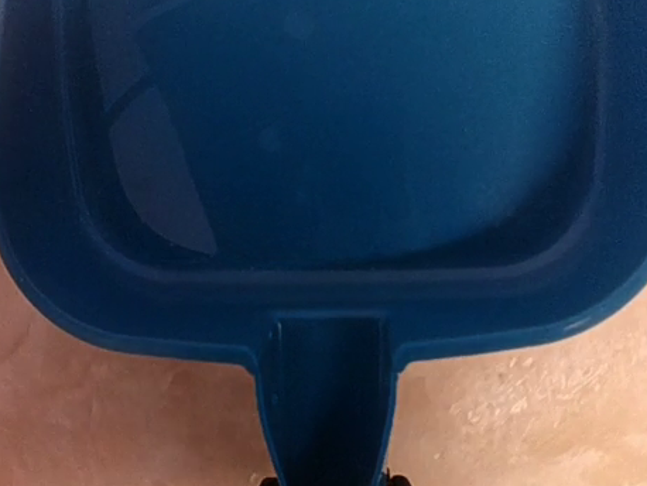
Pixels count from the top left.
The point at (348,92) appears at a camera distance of 91 millimetres.
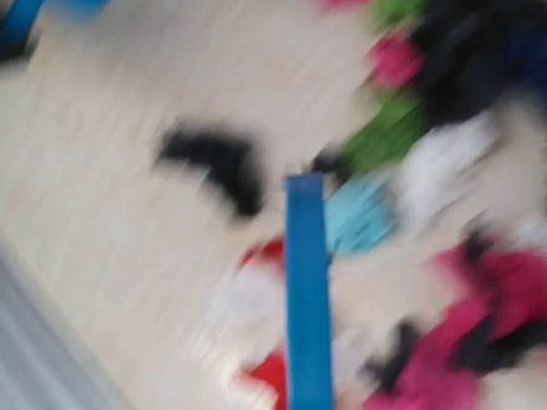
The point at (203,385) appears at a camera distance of 354 millimetres.
